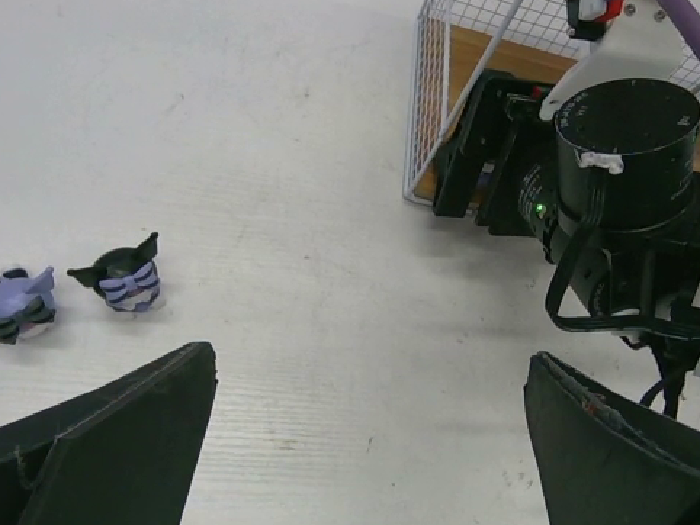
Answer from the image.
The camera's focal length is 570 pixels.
(1) Could you check if the spot at pixel 378,267 is closer to the camera than 0.2 meters? Reply YES or NO.
Solution: NO
(2) Range to the spot at pixel 689,490, in meters?
Solution: 0.06
(3) What's the as-the-crow-flies distance from the spot at pixel 378,267 to the spot at pixel 362,282, in meters?
Solution: 0.02
(4) Distance between the spot at pixel 689,490 and the spot at pixel 237,412 please
Report lengths in meters.
Solution: 0.32
(5) Given 0.74 meters, is the spot at pixel 118,228 nearer the camera than that? Reply YES or NO.
Solution: YES
(6) The spot at pixel 342,138 closer than 0.21 meters to the lens? Reply YES or NO.
Solution: NO
(7) How far is the spot at pixel 342,138 from the spot at pixel 244,109, in meters?
Solution: 0.08
